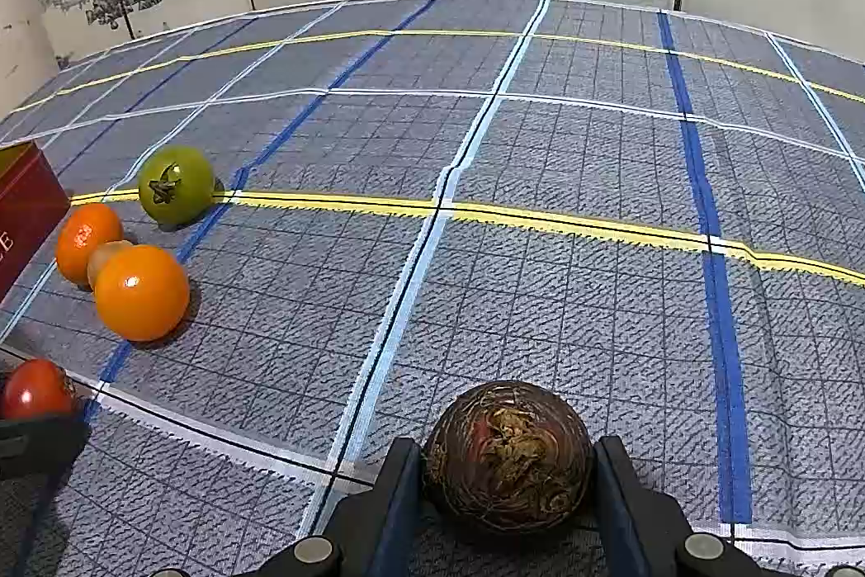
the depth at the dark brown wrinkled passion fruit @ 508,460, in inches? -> 4.0in, roughly.
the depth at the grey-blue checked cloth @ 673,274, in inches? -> 6.6in, roughly.
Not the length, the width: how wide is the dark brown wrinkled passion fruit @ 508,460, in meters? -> My estimate is 0.037m.
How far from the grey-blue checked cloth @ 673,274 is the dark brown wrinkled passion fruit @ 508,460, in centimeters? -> About 9.9cm.
